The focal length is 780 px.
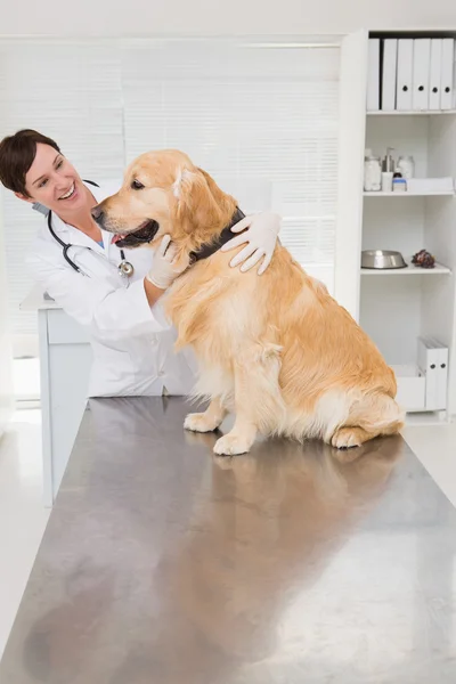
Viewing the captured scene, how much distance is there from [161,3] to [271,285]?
2.87 metres

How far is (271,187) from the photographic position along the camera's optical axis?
14.1 feet

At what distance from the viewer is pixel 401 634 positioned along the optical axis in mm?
973

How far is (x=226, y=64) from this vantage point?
161 inches

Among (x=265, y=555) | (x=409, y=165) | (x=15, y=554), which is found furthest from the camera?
(x=409, y=165)

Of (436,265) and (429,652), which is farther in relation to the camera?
(436,265)

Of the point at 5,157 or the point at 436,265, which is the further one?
the point at 436,265

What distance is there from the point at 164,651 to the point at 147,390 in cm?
125

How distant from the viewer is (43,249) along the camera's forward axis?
2115 mm

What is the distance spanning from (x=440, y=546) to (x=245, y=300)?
0.59 metres

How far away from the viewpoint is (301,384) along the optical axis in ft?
5.18

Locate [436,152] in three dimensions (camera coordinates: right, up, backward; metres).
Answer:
(1.10, 1.00, -4.13)

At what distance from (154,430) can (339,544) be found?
63 cm

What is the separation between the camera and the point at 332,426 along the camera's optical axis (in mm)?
1582

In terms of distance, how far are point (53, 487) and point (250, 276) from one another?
1838mm

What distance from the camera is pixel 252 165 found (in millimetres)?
4234

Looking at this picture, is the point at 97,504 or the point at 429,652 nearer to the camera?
the point at 429,652

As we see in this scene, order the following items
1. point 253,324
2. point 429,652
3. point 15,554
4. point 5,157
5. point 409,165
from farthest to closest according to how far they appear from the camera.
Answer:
point 409,165, point 15,554, point 5,157, point 253,324, point 429,652

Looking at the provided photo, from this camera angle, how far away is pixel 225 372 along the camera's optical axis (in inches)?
63.1

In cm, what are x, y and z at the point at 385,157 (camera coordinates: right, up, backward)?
(80, 93, -398)

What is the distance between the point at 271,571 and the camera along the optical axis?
1.12 metres

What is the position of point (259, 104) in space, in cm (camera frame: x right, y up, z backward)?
(17, 126, -415)

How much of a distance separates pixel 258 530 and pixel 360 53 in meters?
2.98
